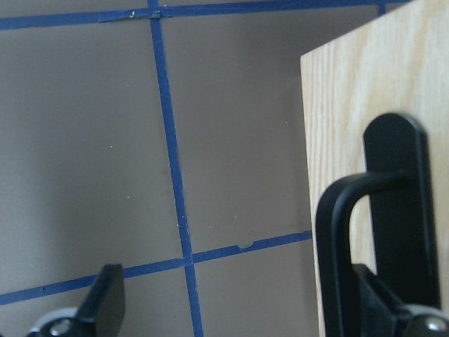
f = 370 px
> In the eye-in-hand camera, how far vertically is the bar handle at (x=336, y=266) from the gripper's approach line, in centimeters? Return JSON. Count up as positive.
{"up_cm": 1.2}
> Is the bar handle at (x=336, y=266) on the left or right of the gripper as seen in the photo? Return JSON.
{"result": "right"}
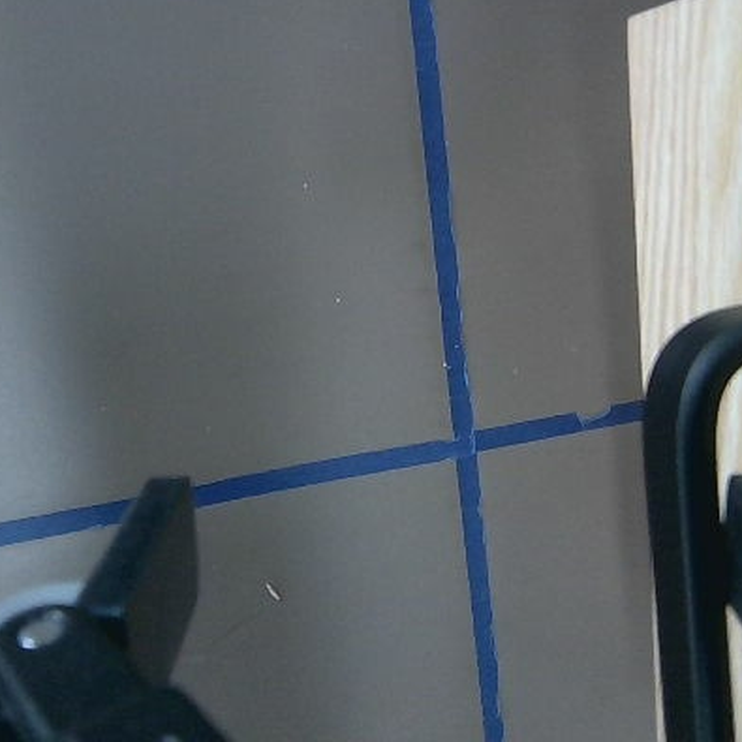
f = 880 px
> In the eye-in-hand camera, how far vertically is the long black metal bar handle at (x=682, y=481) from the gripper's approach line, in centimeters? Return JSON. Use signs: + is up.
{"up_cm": 1.1}
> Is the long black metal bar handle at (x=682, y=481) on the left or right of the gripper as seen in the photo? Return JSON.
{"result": "right"}
